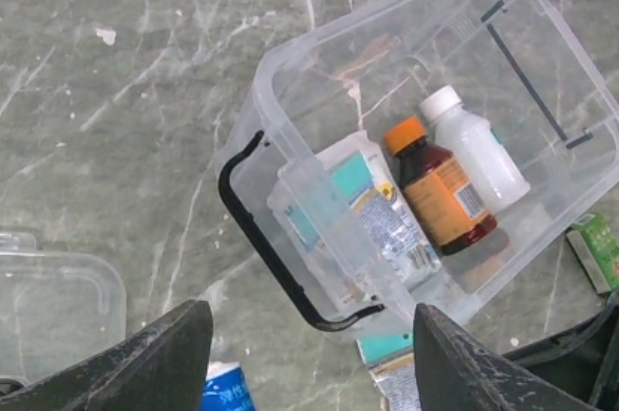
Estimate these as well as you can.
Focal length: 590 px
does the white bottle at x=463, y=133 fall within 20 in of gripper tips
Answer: yes
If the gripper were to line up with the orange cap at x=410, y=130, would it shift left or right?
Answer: right
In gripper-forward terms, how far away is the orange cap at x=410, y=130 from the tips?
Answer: around 0.246 m
